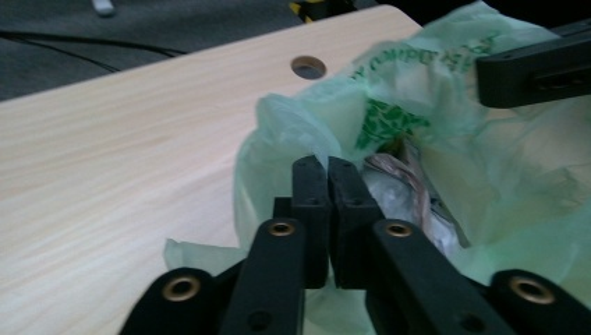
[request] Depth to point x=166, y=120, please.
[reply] In this image, the depth of point x=166, y=120 is roughly 32.8 cm.
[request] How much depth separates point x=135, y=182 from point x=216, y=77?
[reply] How much farther point x=216, y=77 is than point x=135, y=182 from the camera: 9.0 cm.
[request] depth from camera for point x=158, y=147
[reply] From the viewpoint of this photo, point x=158, y=147 is 30.8 cm away.
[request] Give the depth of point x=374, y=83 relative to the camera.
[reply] The depth at point x=374, y=83 is 16.9 cm.
